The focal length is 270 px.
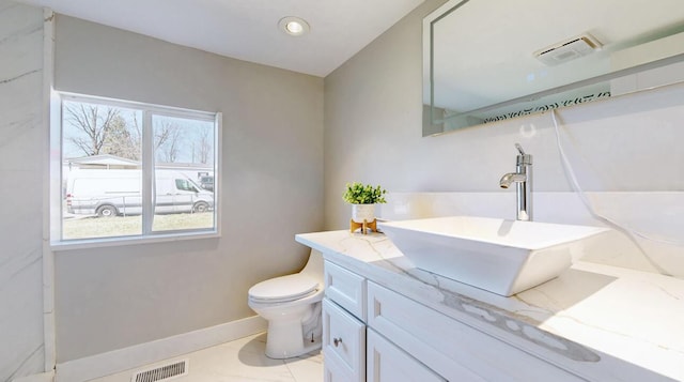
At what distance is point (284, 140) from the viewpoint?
7.47 ft

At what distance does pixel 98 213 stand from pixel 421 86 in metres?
2.15

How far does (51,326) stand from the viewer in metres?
1.55

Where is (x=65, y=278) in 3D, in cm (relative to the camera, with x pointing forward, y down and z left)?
(161, 52, 164)

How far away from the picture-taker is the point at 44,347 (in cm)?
153

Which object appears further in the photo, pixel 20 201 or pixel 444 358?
pixel 20 201

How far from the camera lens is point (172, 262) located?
1.88 metres

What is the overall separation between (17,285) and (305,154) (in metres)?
1.89

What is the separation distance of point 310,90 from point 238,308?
189 centimetres

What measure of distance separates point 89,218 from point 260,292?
1190mm

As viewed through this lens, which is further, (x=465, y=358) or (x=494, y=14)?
(x=494, y=14)

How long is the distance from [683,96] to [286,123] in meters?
2.10

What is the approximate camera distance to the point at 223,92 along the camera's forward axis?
80.1 inches

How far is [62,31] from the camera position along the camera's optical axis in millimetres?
1578

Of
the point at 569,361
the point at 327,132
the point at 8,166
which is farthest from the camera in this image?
the point at 327,132

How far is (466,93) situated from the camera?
1245 mm

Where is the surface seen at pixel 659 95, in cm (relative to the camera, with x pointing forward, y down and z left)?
(75, -26, -89)

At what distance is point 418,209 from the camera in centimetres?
136

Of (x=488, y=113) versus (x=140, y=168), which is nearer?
(x=488, y=113)

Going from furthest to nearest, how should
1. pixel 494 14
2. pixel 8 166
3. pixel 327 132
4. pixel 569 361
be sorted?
pixel 327 132, pixel 8 166, pixel 494 14, pixel 569 361

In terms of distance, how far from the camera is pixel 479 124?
118 centimetres

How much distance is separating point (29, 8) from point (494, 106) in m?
2.48

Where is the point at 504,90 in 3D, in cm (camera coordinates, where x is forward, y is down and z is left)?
(110, -41, -66)
